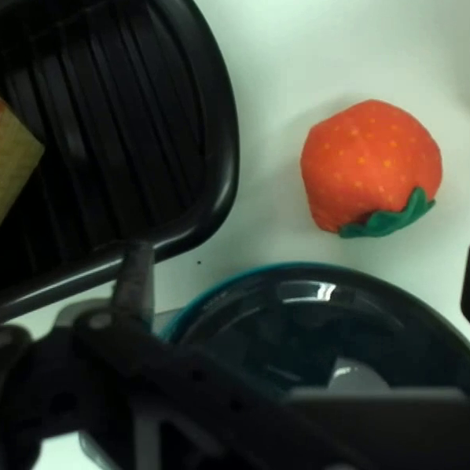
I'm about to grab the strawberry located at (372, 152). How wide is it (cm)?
5.4 cm
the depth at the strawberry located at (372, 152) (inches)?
8.6 in
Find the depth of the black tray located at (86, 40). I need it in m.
0.300 m
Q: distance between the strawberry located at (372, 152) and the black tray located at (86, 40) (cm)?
16.1 cm
